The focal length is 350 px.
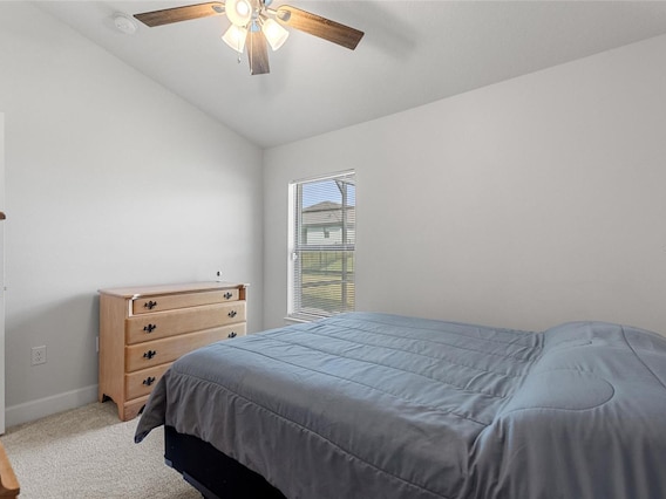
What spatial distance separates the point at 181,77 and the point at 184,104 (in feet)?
1.04

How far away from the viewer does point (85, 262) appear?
8.74 feet

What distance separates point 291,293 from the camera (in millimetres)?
3739

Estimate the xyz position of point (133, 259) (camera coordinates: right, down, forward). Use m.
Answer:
(-1.68, 0.08, 2.92)

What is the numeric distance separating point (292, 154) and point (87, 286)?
7.19 feet

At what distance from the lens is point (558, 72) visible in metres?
2.18

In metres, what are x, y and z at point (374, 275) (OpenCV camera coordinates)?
(0.36, 0.23, 3.05)

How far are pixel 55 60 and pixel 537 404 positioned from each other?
3.50 metres

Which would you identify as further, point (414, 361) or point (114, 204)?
point (114, 204)

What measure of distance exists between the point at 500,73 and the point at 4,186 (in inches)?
130

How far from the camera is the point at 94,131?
2.71 m

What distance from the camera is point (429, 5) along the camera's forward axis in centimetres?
199

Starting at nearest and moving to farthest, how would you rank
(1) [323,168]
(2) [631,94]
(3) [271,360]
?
(3) [271,360]
(2) [631,94]
(1) [323,168]

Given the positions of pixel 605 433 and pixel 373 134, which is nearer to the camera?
pixel 605 433

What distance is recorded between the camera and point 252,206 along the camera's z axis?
12.6 ft

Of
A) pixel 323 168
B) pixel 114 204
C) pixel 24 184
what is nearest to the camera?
pixel 24 184

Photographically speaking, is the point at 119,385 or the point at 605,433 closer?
the point at 605,433

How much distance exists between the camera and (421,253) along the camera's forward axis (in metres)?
2.76

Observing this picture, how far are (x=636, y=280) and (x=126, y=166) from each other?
11.9 ft

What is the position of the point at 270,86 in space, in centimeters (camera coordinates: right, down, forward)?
(-53, -137, 293)

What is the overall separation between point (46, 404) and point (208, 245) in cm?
170

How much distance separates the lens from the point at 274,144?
12.5ft

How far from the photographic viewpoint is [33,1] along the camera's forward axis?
242 cm
